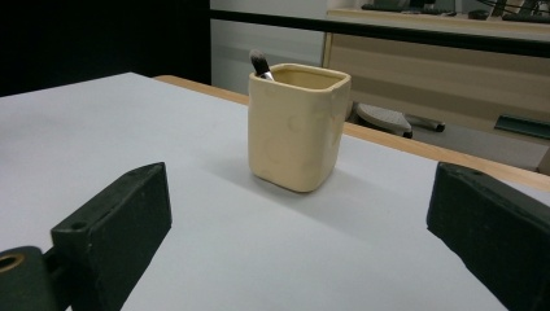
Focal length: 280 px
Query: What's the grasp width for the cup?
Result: 4 inches.
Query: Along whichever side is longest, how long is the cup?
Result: 5 inches.
